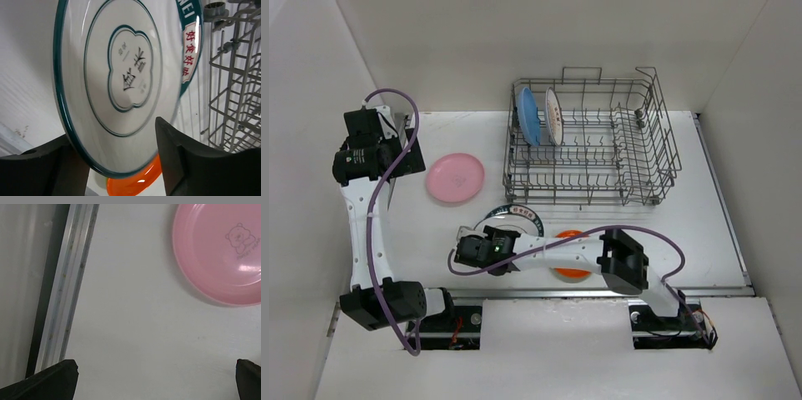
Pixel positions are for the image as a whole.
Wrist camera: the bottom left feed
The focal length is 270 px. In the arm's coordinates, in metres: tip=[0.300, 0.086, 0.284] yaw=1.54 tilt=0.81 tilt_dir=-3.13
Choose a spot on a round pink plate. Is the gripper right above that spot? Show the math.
Round pink plate: at (244, 234)
Spot straight below the gripper: (169, 332)
Error right in the picture: about 0.111 m
Error up in the picture: about 0.143 m
Picture right, in the arm's axes = (cos(yaw), sin(yaw)) = (cos(1.54), sin(1.54)) = (0.031, 1.000)
Picture up, in the arm's axes = (-sin(yaw), cos(yaw)) = (-1.000, 0.031)
Move = error right * picture right + error up * picture up = 0.111 * (0.031, 1.000) + 0.143 * (-1.000, 0.031) = (-0.140, 0.115) m
Target = tip + move = (0.300, 0.086) + (-0.140, 0.115) = (0.160, 0.201) m
Distance to move = sqrt((-0.140)^2 + 0.115^2) = 0.181 m
Lined up (within 0.02 m)? 0.181 >= 0.02, so no
